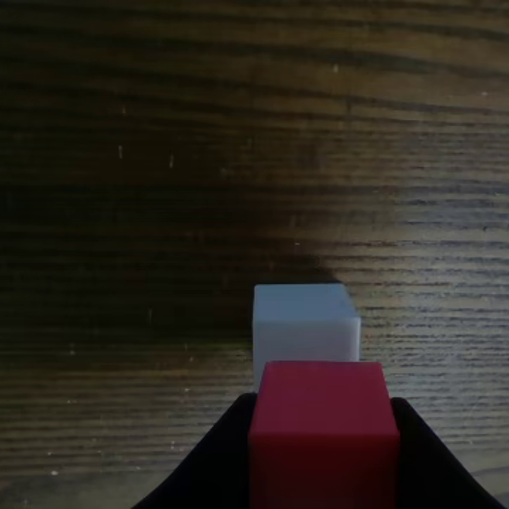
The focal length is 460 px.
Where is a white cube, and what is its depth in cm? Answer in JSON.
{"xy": [304, 325], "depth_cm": 10.9}
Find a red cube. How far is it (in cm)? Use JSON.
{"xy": [325, 423], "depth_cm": 8.0}
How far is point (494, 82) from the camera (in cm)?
12.6
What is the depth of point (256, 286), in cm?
13.0
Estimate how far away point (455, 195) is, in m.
0.132
